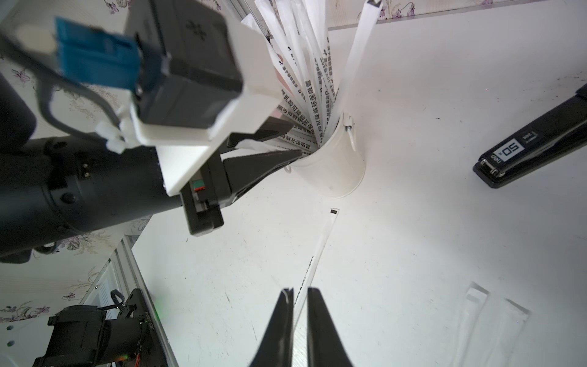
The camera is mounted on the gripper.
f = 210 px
Input: how far ahead of the gripper tips is the white cup along its axis
I need it in cm. Leave out the unit.
Output: 17.1
Input: Check whether the end effector's approach axis comes within 3 centimetres of the white cup.
Output: No
